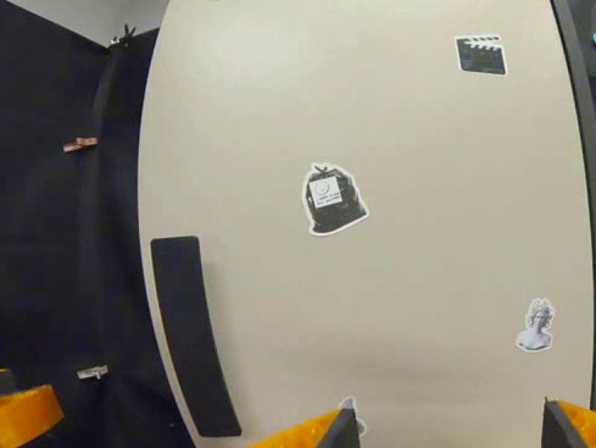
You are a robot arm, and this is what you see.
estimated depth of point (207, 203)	23.7 centimetres
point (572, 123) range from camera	23.1 centimetres
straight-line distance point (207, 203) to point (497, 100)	20.8 centimetres
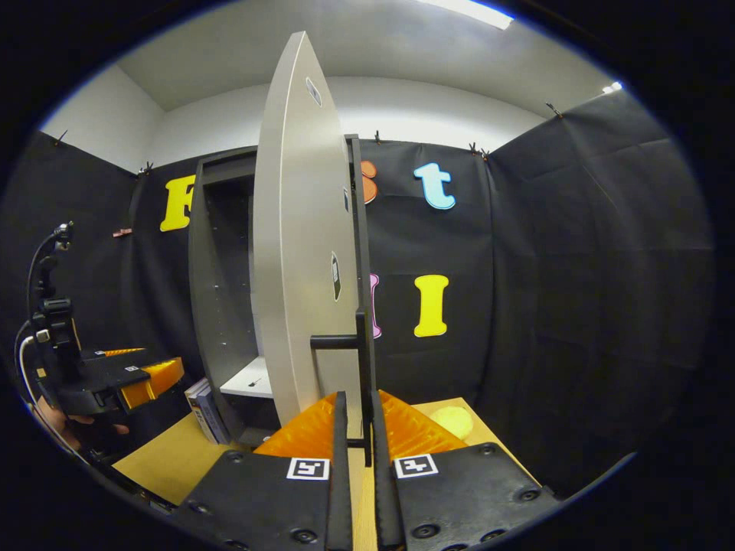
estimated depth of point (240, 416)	40.7 centimetres
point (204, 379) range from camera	50.9 centimetres
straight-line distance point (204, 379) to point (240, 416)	19.8 centimetres
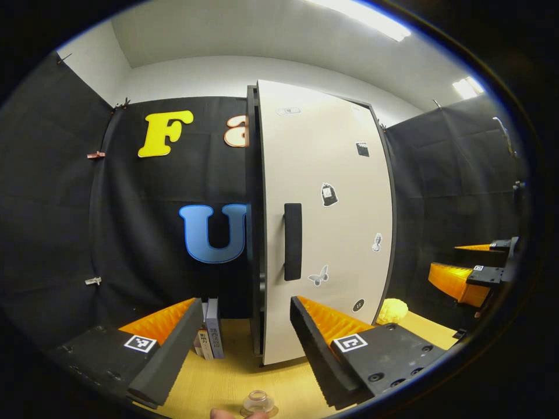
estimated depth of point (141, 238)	63.6 centimetres
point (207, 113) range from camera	79.3 centimetres
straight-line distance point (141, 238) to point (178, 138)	55.9 centimetres
